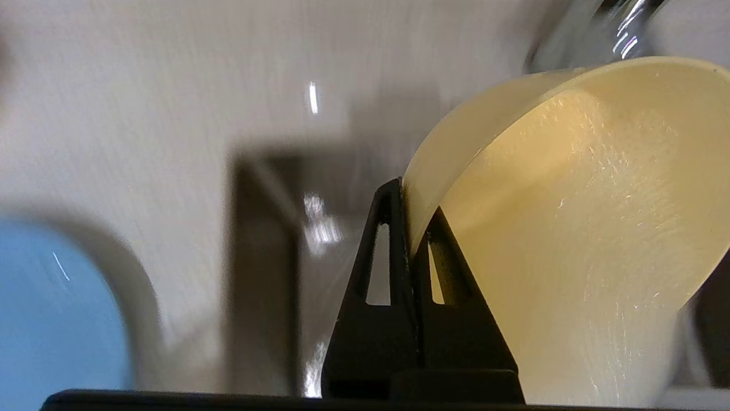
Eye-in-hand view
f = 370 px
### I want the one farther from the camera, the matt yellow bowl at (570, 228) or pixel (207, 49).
Pixel (207, 49).

